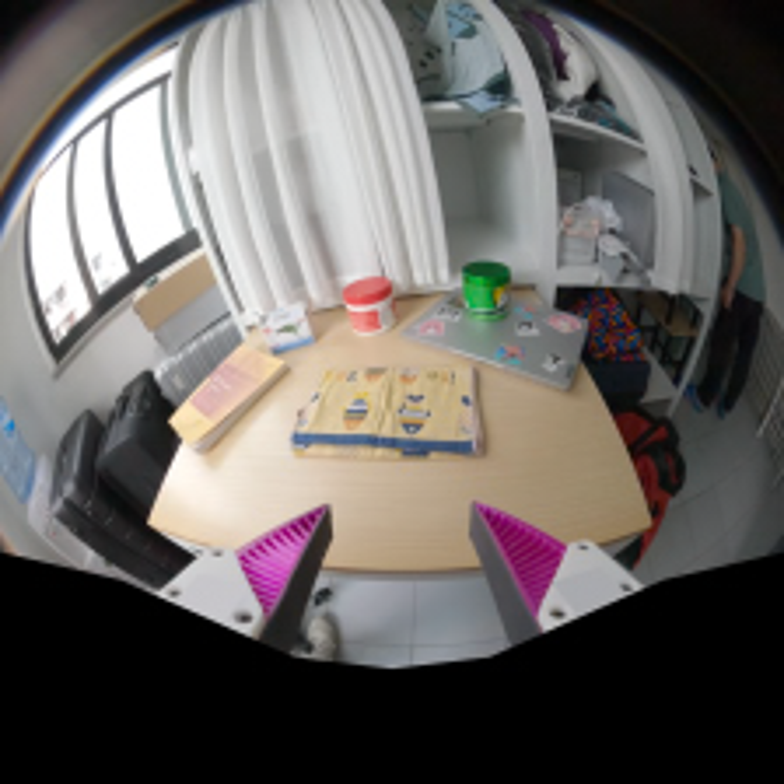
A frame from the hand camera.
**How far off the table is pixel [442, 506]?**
It's 0.0cm up.

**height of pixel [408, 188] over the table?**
Its height is 25.7cm.

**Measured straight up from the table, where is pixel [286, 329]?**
It's 4.8cm up.

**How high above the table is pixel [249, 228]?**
It's 26.0cm up.

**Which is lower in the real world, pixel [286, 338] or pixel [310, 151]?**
It's pixel [286, 338].

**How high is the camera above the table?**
The camera is at 31.4cm.

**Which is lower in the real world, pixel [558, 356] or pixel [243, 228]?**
It's pixel [558, 356].

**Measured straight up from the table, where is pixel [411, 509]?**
Its height is 0.0cm.

